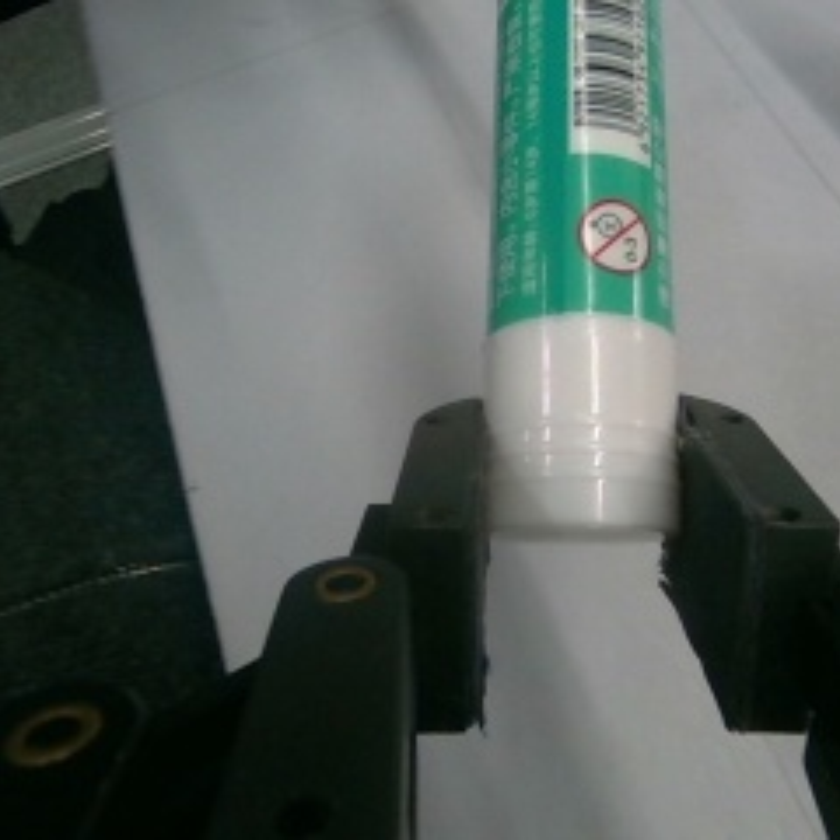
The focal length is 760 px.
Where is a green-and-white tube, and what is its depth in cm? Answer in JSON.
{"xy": [579, 344], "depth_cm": 9.3}
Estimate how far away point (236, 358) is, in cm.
21.7
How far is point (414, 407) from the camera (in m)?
0.206
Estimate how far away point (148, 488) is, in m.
0.200
